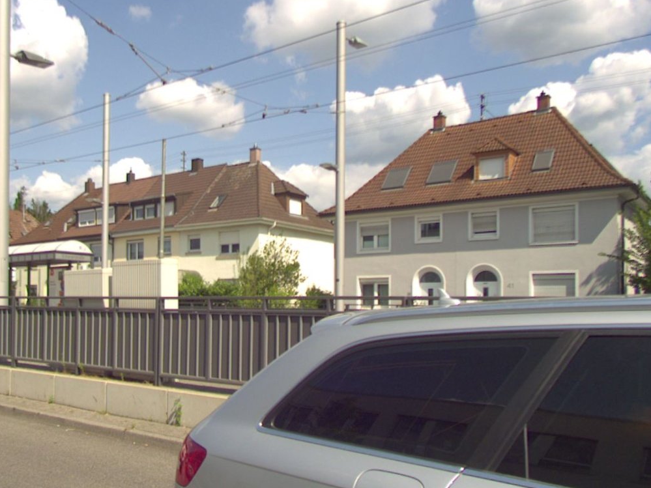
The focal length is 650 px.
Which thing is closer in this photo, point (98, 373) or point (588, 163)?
point (98, 373)

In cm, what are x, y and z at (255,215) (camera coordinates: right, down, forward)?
(-420, -166, 3866)

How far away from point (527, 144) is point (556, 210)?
476 cm

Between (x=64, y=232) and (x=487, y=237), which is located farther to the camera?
(x=64, y=232)

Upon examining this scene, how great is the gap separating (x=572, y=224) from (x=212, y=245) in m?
19.8

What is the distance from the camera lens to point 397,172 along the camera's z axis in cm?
3634

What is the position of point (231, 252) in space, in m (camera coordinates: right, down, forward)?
(-5.75, 0.46, 39.60)

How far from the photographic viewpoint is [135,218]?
148 ft

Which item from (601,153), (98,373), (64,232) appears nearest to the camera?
(98,373)

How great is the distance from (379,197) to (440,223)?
155 inches

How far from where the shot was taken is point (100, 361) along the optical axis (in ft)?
23.9

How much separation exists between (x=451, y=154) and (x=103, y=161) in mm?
19342

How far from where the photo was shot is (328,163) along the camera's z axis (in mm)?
17544

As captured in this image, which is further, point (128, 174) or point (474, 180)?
point (128, 174)

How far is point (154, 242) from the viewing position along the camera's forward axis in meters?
42.6

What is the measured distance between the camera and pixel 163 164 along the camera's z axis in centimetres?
3676

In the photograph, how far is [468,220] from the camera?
32.4 meters

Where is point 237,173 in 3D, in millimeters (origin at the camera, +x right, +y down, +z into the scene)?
(-6051, -4662, 44384)

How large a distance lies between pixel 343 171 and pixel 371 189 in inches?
718

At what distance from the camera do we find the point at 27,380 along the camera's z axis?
774cm

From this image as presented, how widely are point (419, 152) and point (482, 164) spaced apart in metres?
4.71

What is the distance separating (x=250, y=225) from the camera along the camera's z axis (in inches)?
1523

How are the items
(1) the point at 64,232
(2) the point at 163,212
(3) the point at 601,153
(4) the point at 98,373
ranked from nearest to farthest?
(4) the point at 98,373 < (3) the point at 601,153 < (2) the point at 163,212 < (1) the point at 64,232
